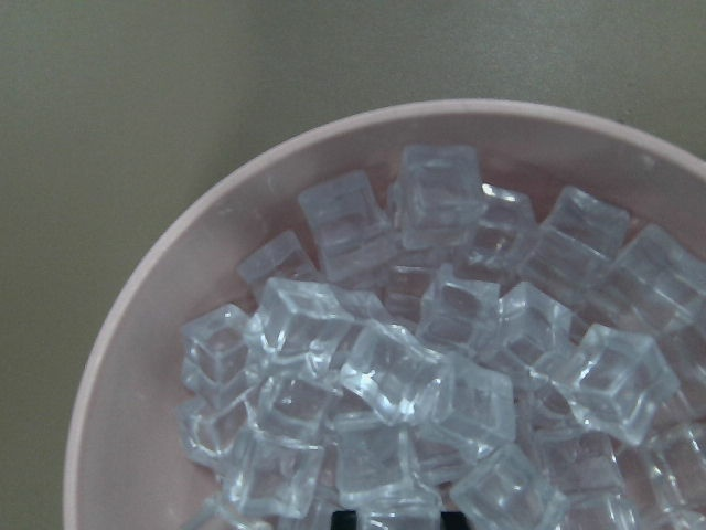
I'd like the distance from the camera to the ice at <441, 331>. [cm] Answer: Depth: 16.0 cm.
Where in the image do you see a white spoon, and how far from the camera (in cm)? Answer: I don't see a white spoon.
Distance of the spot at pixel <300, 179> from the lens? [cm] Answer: 14.2 cm, roughly.
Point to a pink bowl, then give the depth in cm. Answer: <166, 331>, 15.4 cm
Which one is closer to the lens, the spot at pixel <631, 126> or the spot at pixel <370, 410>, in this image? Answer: The spot at pixel <370, 410> is nearer.
